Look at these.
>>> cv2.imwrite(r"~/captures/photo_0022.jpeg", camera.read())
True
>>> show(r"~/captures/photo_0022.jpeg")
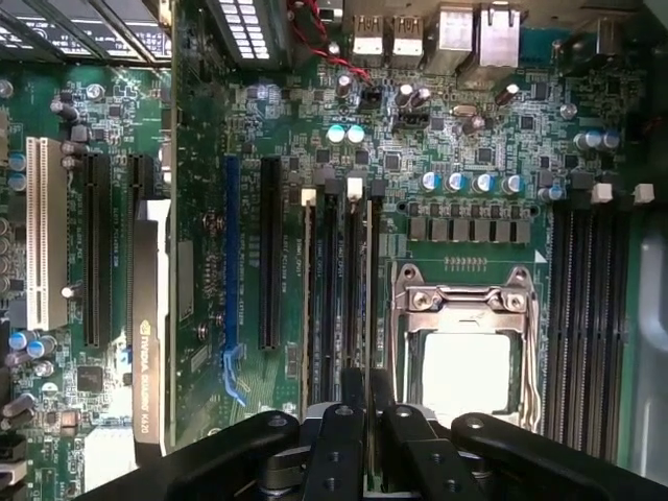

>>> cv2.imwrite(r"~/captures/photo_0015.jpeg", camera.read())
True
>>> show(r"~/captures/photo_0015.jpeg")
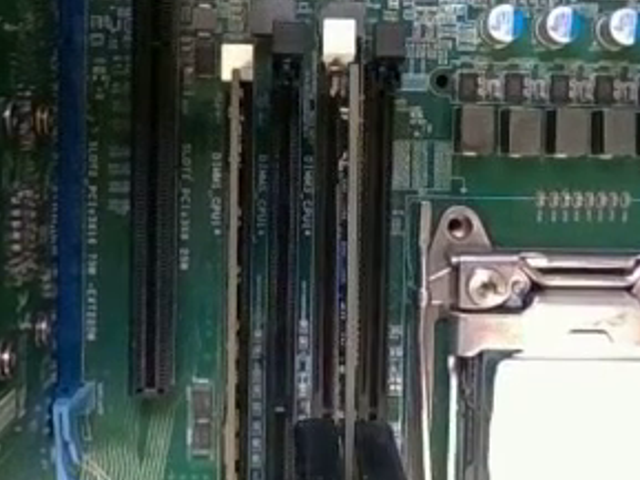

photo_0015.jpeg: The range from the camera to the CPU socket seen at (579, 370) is 196 millimetres.
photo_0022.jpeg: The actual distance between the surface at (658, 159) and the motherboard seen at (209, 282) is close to 219 millimetres.
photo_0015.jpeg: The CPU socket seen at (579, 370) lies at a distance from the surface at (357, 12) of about 92 millimetres.
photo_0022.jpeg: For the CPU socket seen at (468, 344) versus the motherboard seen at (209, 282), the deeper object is the CPU socket.
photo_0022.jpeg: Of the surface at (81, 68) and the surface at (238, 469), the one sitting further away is the surface at (81, 68).
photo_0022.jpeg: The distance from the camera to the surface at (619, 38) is 179 millimetres.
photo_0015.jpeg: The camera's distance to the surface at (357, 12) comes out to 189 millimetres.
